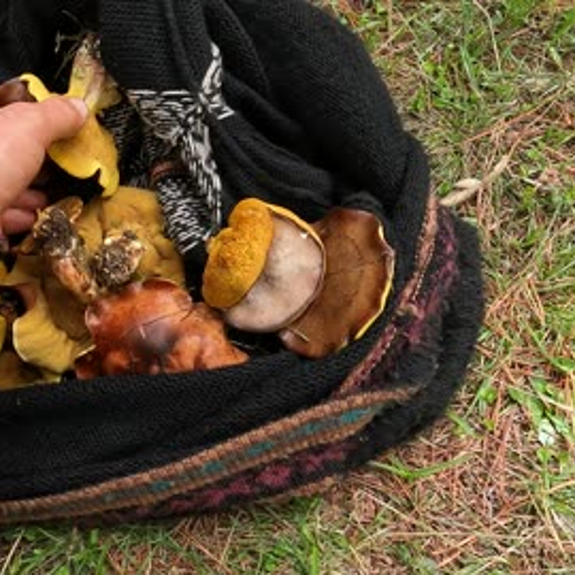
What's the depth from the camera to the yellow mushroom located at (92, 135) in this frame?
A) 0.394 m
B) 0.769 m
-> B
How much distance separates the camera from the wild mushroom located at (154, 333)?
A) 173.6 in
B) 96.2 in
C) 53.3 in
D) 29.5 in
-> D
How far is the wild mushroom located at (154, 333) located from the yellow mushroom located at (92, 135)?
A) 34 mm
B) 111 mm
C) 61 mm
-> B
